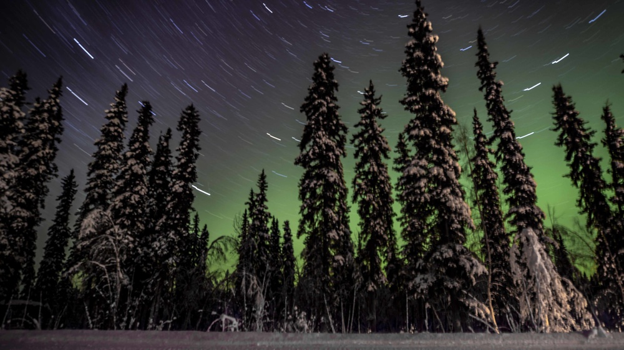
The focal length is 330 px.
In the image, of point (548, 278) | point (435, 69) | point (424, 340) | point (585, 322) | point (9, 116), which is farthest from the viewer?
point (9, 116)

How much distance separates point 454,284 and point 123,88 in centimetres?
3033

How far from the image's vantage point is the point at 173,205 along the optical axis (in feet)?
85.6

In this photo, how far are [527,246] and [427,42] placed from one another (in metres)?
12.3

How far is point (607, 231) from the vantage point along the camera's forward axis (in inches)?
931

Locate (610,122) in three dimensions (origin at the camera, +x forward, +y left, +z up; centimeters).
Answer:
(2581, -2338, 408)

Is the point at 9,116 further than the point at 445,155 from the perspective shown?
Yes

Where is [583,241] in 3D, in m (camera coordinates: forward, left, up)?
(17.47, -14.37, -3.52)

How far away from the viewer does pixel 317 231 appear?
812 inches

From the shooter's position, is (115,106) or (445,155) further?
(115,106)

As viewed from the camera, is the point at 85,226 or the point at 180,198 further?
the point at 180,198

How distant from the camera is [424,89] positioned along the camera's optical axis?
59.6 feet

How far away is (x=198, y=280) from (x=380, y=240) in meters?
13.6

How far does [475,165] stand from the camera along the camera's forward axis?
18.6 meters

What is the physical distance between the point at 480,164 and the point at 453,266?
49.0 feet

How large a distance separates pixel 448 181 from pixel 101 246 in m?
18.2

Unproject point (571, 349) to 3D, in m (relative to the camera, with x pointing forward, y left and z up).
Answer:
(3.10, -2.44, -1.64)

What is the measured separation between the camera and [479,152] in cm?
2761

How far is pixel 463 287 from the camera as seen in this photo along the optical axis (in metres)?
15.5

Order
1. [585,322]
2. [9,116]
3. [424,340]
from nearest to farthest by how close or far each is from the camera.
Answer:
[424,340] < [585,322] < [9,116]

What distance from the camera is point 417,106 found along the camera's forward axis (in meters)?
17.9

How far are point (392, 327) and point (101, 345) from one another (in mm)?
32040

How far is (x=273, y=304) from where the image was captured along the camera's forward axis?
14273 mm
